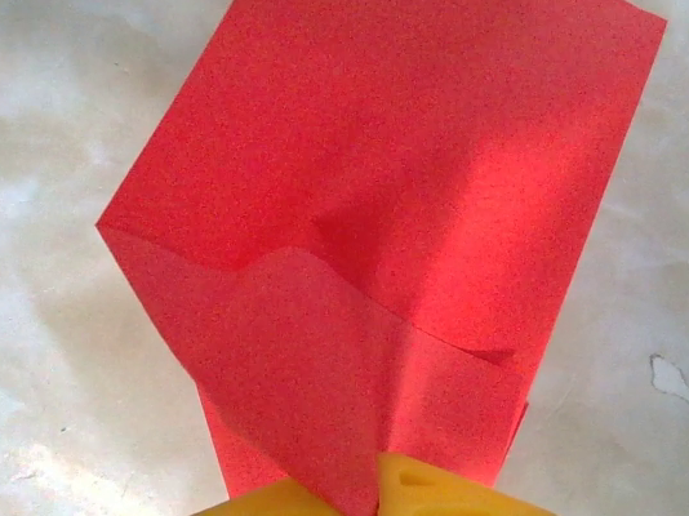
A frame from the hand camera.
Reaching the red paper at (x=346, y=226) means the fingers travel 0.6 cm left, 3.4 cm up and 4.4 cm forward.
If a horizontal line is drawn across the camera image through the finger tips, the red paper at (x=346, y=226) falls above it.
